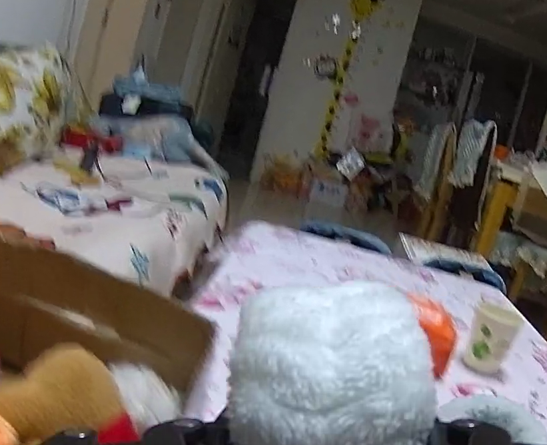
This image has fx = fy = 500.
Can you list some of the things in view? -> Cardboard box, plush toy, fluffy white item, cup, tables, patterned covers
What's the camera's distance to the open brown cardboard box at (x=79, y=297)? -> 0.29 metres
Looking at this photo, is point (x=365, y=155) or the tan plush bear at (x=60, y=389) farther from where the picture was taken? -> point (x=365, y=155)
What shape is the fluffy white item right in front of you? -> It is a rounded, blocky bundle, like a box with soft corners.
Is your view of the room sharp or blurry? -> Rather blurry
